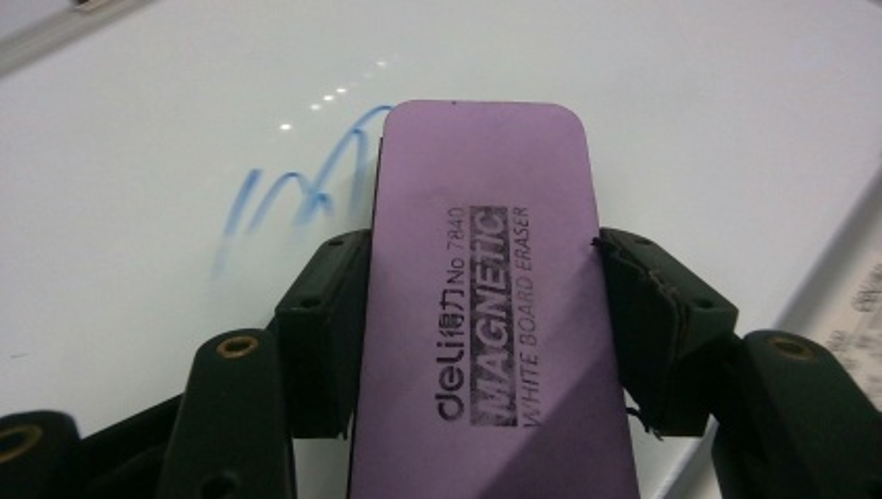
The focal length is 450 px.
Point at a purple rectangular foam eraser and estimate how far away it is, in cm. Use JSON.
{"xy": [491, 421], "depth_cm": 7.5}
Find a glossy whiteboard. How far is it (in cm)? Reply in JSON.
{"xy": [192, 119], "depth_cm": 15.2}
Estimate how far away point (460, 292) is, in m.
0.085
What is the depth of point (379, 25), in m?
0.171
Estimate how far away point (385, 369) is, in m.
0.079
